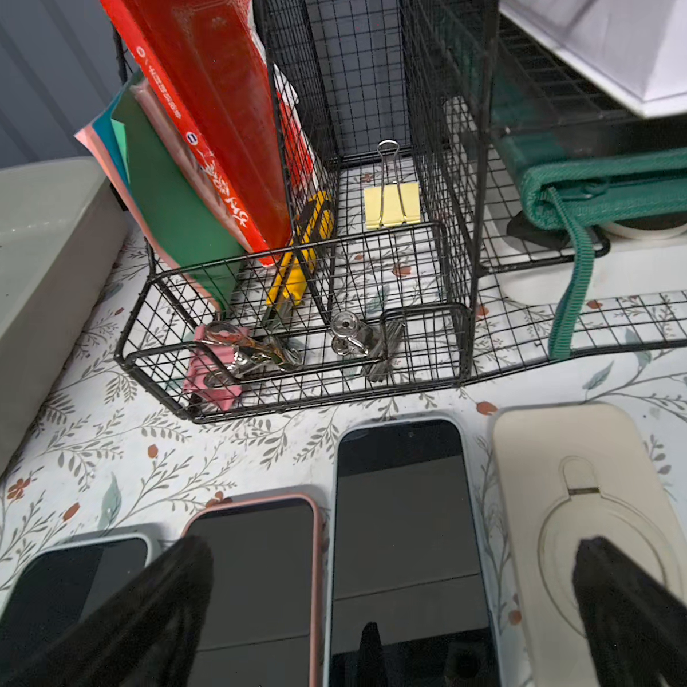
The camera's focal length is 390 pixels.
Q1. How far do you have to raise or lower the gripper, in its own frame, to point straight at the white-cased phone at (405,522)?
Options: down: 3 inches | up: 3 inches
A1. down: 3 inches

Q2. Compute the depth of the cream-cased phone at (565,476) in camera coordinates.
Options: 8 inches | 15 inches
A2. 8 inches

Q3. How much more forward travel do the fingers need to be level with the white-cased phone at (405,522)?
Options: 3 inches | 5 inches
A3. 3 inches

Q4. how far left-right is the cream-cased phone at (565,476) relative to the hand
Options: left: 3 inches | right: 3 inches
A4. right: 3 inches

